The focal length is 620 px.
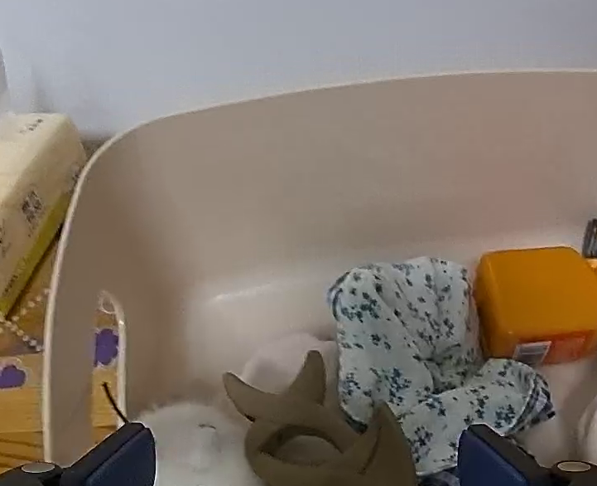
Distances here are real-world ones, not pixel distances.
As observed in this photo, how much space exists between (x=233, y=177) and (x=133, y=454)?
18.7 centimetres

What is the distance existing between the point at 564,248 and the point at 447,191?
7.2 cm

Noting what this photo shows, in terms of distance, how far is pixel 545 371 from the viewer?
30.0cm

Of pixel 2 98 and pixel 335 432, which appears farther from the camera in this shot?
pixel 2 98

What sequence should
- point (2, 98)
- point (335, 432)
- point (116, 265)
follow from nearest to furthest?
point (335, 432), point (116, 265), point (2, 98)

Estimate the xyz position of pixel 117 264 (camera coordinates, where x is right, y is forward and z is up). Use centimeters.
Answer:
(-8.1, 27.1, -0.9)

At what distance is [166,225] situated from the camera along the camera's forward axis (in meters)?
0.29

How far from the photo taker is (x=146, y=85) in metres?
0.41

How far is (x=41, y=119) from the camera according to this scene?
37.7 centimetres

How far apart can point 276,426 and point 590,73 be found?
0.744 ft

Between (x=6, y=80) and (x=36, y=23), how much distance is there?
4.4 centimetres

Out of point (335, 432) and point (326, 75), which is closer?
point (335, 432)

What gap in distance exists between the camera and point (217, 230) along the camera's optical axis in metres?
0.31

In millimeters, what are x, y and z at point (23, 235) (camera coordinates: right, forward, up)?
(-168, 355, 7)

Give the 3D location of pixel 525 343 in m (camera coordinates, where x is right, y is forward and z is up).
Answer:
(0.110, 0.285, -0.048)

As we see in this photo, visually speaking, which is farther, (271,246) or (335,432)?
(271,246)

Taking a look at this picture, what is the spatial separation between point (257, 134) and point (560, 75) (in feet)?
0.49

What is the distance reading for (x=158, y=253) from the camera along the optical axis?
30.0 cm

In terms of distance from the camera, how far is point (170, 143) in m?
0.27

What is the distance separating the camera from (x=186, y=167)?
0.909ft

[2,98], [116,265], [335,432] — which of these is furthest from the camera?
[2,98]

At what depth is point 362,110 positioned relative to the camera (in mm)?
277

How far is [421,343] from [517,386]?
1.84 inches
